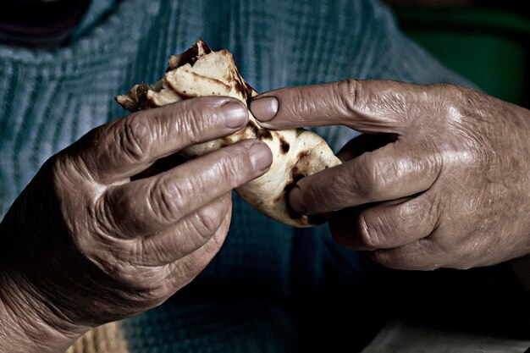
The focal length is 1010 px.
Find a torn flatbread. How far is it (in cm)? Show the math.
Location: (280, 142)
Edges: (168, 66), (321, 217)
Apparent size = √((321 − 168)² + (217 − 66)²) = 215 px
True size ≈ 9.3 cm
Distance from the camera = focal length × true size ÷ apparent size = 1010 × 9.3 ÷ 215 = 43.7 cm
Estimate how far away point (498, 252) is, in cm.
50.0
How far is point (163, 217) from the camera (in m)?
0.41
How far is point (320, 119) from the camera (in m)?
0.44
